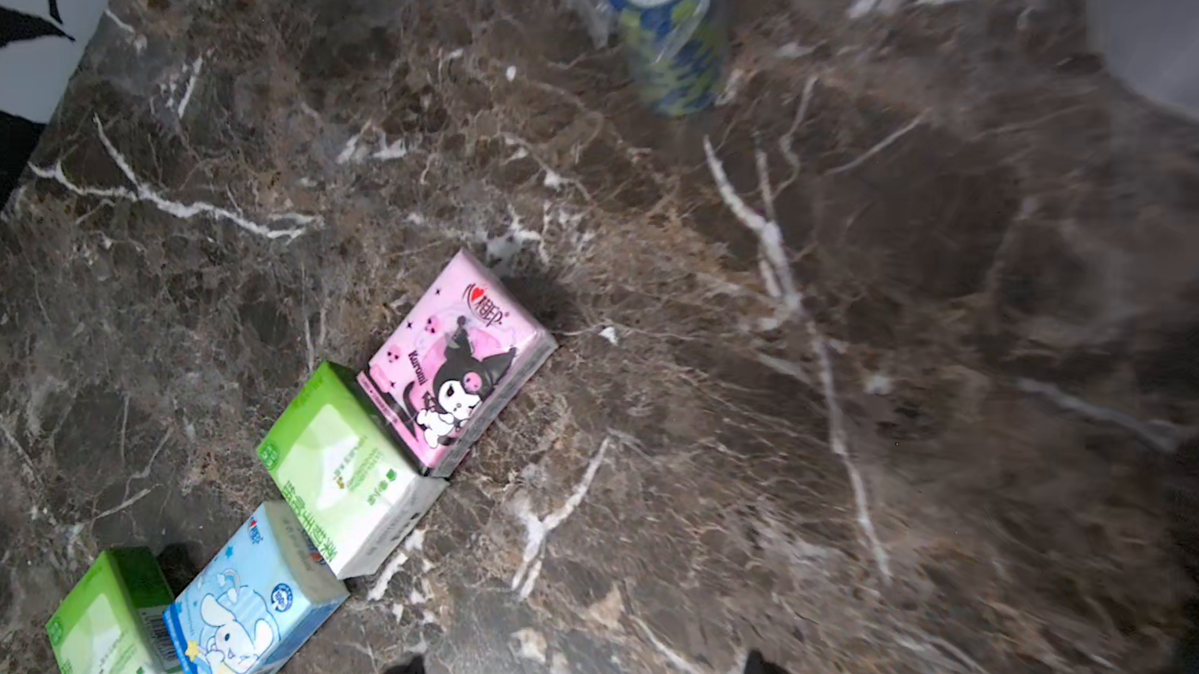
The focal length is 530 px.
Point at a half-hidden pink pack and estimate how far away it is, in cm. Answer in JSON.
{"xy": [466, 349], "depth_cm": 21.0}
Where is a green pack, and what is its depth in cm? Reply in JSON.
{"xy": [110, 639], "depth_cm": 24.5}
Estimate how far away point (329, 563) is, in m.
0.215
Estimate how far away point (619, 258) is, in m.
0.226
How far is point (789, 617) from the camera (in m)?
0.185
